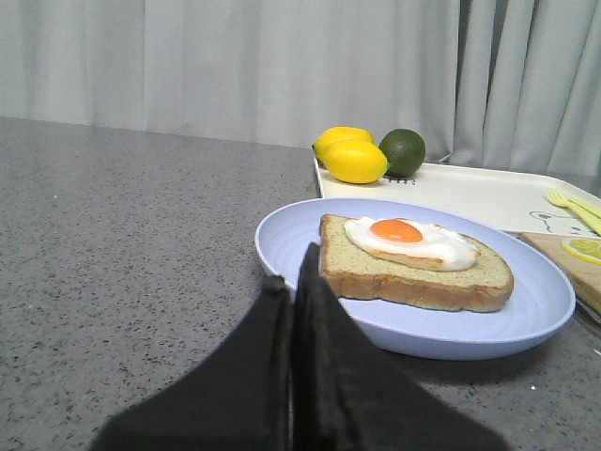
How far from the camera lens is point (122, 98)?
0.74m

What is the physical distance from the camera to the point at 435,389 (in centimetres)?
24.6

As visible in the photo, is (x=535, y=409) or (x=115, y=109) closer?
(x=535, y=409)

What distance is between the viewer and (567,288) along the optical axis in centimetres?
31.2

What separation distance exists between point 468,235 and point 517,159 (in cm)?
47.9

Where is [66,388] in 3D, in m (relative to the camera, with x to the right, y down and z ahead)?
(-0.111, 0.087, 0.219)

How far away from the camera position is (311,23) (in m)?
0.72

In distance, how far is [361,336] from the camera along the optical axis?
0.09m

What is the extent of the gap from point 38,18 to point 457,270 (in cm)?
70.3

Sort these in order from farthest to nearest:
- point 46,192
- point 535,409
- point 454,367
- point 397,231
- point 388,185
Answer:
point 388,185
point 46,192
point 397,231
point 454,367
point 535,409

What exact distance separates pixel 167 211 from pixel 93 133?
0.34 meters

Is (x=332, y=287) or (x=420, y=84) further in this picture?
(x=420, y=84)

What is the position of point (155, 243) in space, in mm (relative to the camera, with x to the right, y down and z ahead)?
(-119, 32, 377)

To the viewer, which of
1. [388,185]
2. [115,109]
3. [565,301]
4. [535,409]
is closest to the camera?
[535,409]

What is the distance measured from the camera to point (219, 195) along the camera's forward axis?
507mm

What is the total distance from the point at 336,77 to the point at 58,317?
0.59 m

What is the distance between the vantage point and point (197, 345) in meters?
0.26

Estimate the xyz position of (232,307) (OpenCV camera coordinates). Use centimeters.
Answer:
(-4.5, 6.7, 30.0)

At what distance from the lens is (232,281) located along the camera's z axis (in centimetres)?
33.2

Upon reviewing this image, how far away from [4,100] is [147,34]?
25.7 cm

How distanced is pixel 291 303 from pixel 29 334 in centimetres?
21.0

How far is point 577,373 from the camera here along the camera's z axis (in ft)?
0.90

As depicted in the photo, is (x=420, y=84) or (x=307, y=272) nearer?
(x=307, y=272)
